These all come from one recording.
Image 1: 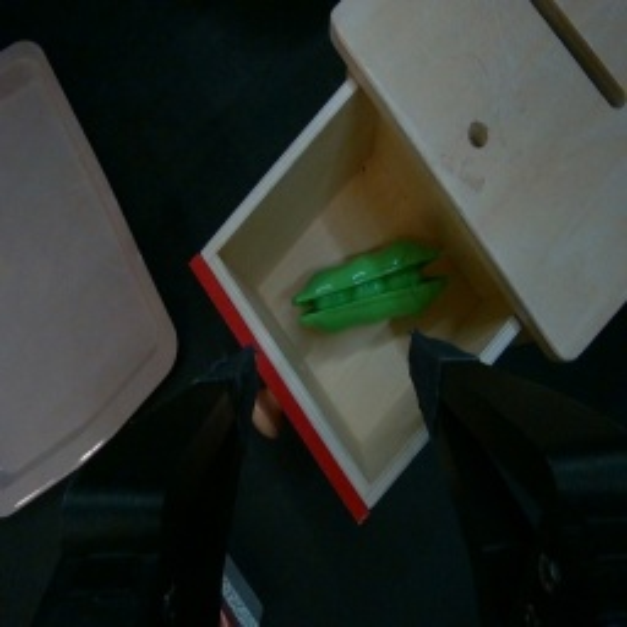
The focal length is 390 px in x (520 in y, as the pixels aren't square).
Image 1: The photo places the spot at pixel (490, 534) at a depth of four inches.
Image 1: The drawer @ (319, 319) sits nine inches from the camera.
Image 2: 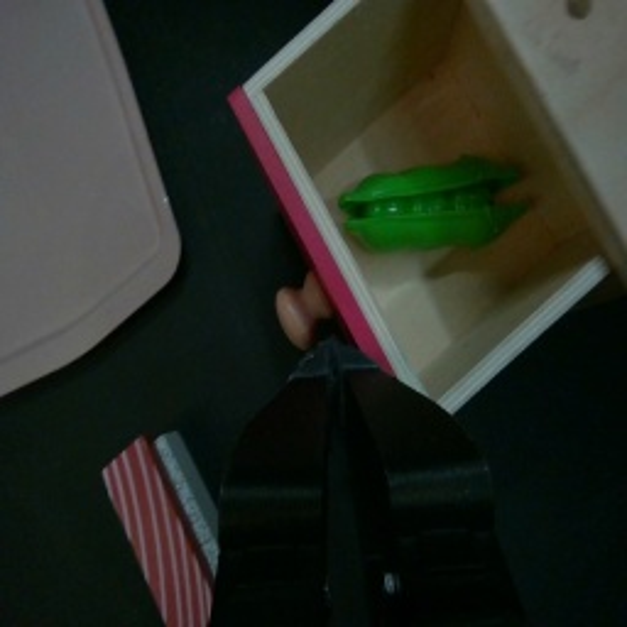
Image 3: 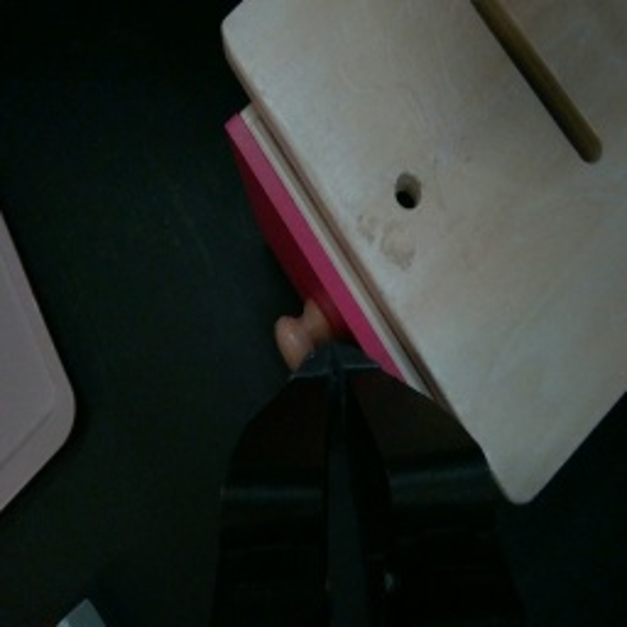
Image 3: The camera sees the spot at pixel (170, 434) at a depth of nine inches.
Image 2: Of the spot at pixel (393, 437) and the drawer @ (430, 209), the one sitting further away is the drawer @ (430, 209).
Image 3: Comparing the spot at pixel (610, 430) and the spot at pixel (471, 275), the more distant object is the spot at pixel (610, 430).
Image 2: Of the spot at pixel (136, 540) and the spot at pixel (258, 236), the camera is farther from the spot at pixel (258, 236).
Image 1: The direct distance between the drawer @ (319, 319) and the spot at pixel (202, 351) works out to four inches.
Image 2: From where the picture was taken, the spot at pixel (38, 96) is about ten inches away.
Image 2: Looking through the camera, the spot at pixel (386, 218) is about seven inches away.
